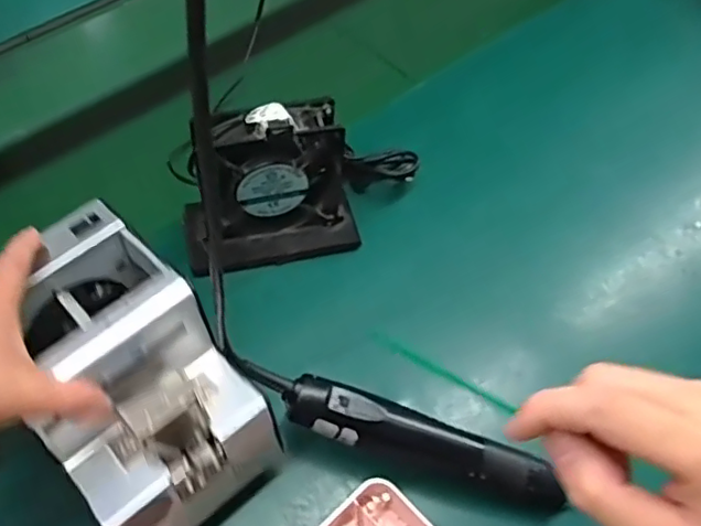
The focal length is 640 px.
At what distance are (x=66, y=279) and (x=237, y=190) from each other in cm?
16.9

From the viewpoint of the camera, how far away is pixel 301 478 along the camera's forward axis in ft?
1.645

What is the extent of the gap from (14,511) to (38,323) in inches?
6.11

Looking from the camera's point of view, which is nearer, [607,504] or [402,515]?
[607,504]

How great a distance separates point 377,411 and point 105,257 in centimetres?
21.9

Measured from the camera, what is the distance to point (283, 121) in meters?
0.481

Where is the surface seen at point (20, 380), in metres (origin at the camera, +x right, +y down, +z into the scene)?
(-0.168, 0.060, 0.299)

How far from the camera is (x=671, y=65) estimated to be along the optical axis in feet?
2.494

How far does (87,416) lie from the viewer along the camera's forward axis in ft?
1.138

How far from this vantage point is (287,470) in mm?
513

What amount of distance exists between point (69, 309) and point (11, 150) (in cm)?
36.6

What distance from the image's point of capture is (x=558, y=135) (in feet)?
2.305

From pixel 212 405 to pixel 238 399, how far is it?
0.056 ft

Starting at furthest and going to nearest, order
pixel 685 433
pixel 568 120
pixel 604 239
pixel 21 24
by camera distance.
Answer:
pixel 21 24, pixel 568 120, pixel 604 239, pixel 685 433

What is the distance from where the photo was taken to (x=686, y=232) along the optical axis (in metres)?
0.649

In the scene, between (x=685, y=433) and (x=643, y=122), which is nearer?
(x=685, y=433)

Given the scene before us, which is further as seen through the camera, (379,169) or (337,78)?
(337,78)

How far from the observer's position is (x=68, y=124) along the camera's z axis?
68.9 cm

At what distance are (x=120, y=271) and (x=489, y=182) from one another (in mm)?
397

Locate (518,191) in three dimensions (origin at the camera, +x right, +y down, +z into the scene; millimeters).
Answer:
(160, -71, 676)

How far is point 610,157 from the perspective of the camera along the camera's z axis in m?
0.696

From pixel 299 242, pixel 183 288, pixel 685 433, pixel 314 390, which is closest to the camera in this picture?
pixel 685 433

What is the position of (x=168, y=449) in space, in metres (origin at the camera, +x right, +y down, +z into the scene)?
(-0.112, 0.113, 0.371)
